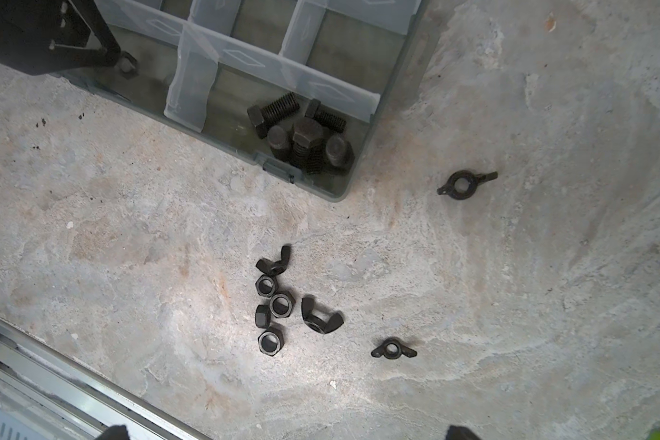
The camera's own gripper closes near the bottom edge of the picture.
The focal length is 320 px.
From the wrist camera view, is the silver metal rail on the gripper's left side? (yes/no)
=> yes
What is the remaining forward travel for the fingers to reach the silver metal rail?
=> 189 mm more.
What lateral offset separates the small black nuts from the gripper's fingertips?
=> Should be 11 mm to the left.
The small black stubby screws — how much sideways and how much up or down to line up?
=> Jog 9 mm to the right and 56 mm up.
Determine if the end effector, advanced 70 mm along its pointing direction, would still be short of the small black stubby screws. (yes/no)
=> yes
